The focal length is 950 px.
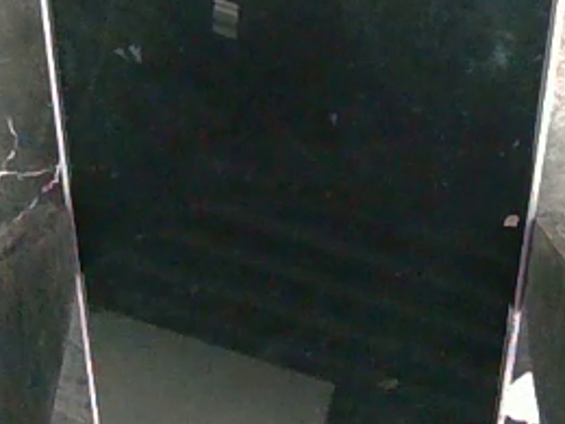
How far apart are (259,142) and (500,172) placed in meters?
0.036

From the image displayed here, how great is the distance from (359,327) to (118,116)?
0.168ft

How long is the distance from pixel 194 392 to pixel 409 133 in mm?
60

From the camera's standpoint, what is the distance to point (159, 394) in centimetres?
16.6

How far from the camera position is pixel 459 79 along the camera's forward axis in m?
0.130

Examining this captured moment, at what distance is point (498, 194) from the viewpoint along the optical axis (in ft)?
0.458

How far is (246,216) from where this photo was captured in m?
0.145

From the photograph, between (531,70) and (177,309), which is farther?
(177,309)

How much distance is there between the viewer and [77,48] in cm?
13.4

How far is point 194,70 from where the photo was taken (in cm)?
13.4

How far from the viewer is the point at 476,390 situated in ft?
0.522

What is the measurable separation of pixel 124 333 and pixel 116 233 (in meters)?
0.019

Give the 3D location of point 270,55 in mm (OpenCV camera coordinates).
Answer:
(-2, -22, 131)

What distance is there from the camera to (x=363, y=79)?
0.132 meters

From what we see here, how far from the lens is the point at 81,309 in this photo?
0.526ft

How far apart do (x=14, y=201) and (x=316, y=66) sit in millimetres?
65

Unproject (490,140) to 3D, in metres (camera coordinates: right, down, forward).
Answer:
(0.030, -0.010, 0.135)

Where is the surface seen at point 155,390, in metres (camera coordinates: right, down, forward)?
(-0.021, 0.030, 0.165)
